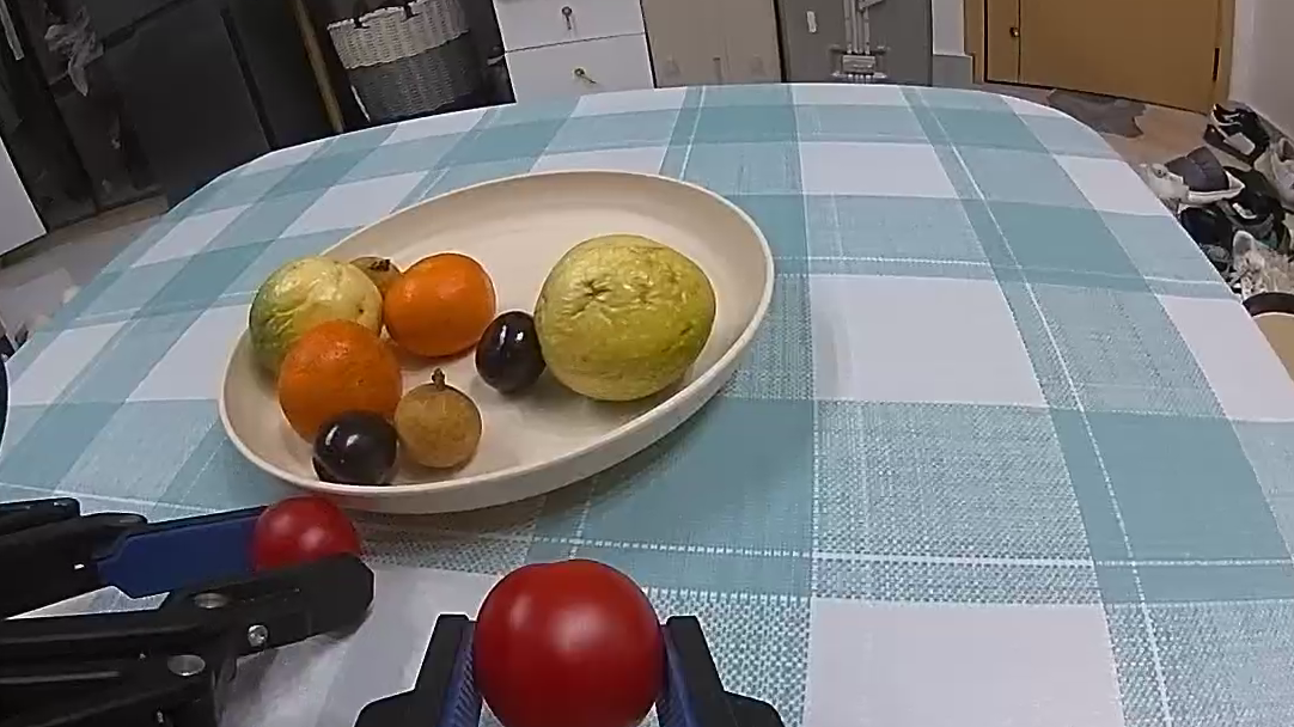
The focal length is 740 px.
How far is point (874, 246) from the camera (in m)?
0.27
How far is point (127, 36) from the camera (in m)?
1.80
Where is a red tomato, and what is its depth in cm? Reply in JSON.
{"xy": [567, 647], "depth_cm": 10.3}
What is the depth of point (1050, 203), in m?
0.28
